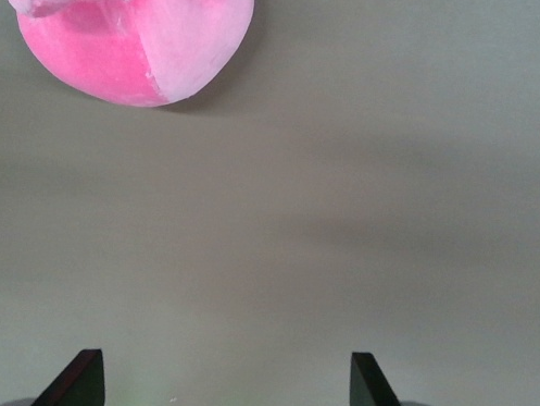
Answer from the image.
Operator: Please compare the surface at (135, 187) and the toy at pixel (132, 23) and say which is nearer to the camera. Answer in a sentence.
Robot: Comparing the surface at (135, 187) and the toy at pixel (132, 23), the smaller distance from the camera belongs to the toy at pixel (132, 23).
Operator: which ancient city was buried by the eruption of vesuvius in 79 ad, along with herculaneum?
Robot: pompeii
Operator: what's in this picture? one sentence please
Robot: a soft, fuzzy pink object, probably a plush toy, sits at the top left of a plain grey surface, with two dark gripper fingers at the bottom edge.
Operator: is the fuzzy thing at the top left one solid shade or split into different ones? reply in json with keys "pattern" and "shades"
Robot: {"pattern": "two-tone with a seam between the shades", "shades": ["bright pink", "light pink"]}
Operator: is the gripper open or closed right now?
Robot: the gripper is open.
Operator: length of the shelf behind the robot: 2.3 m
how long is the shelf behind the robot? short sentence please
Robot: the shelf behind the robot is 2.3 m long.
